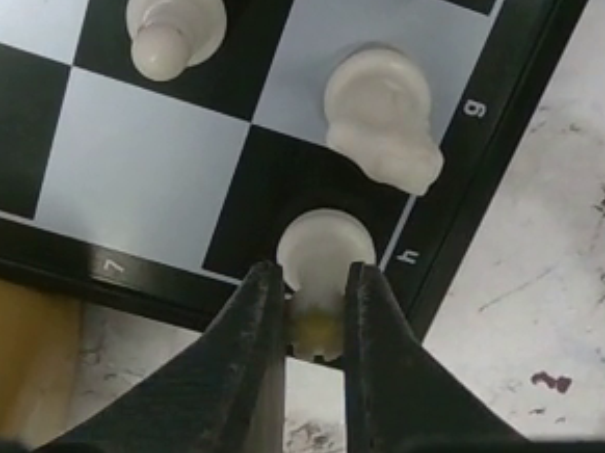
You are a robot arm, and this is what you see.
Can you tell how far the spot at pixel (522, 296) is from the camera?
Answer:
Roughly 194 millimeters.
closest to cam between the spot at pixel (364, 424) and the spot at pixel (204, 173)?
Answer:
The spot at pixel (364, 424).
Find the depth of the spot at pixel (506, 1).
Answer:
Roughly 146 millimeters.
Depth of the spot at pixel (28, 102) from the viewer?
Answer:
Roughly 156 millimeters.
